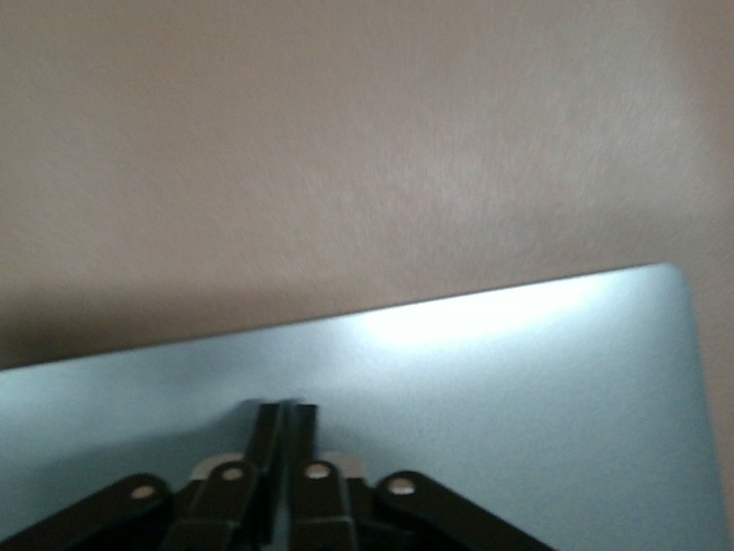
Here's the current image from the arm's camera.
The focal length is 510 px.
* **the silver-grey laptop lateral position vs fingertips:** Right: 0.09 m
